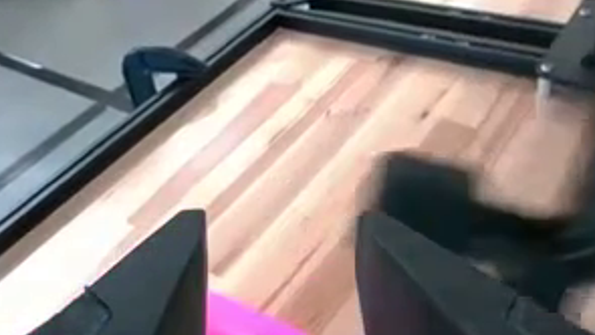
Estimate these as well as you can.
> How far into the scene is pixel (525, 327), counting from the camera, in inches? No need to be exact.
~3 inches.
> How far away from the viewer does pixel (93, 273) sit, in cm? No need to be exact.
~52 centimetres.
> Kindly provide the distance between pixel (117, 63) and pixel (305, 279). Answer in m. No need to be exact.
~2.27 metres.
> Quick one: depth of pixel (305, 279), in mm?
~489 millimetres.
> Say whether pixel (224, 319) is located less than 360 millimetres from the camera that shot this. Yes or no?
No.
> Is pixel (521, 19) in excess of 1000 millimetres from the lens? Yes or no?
No.
